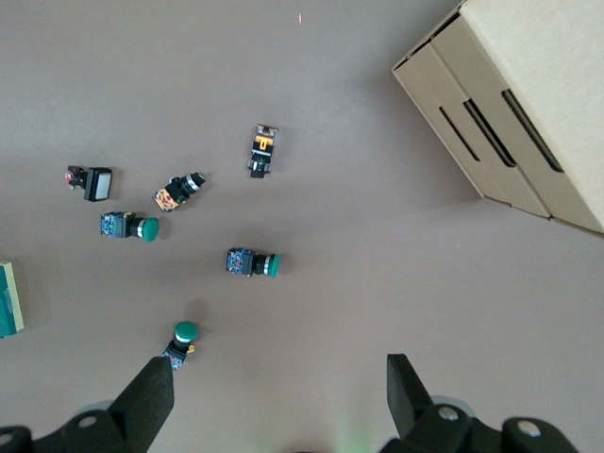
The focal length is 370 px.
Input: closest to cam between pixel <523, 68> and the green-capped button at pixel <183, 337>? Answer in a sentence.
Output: Of the two, pixel <523, 68> and the green-capped button at pixel <183, 337>, the one nearest the camera is pixel <523, 68>.
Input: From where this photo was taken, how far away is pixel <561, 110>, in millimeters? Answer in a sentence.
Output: Pixel <561, 110> is at a depth of 291mm.
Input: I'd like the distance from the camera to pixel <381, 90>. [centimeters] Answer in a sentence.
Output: From the lens, pixel <381, 90> is about 52.4cm away.
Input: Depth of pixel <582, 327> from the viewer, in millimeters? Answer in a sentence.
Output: Pixel <582, 327> has a depth from the camera of 609mm.
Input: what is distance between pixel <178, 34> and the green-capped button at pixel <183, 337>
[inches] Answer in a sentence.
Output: The straight-line distance between pixel <178, 34> and the green-capped button at pixel <183, 337> is 18.0in.
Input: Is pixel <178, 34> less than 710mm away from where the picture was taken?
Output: Yes
